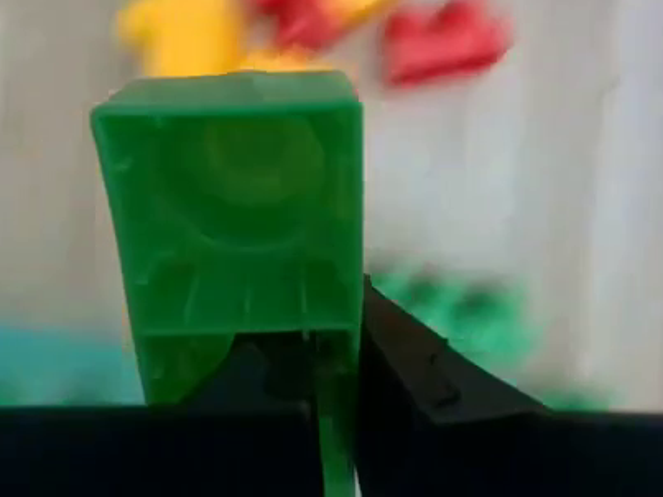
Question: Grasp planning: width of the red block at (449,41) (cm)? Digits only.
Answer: 3.9

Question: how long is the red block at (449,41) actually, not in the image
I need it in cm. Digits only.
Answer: 6.7

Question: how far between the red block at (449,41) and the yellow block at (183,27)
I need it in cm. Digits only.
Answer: 15.2

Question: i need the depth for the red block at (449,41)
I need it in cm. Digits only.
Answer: 29.2

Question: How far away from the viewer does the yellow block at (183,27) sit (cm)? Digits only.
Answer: 31.2

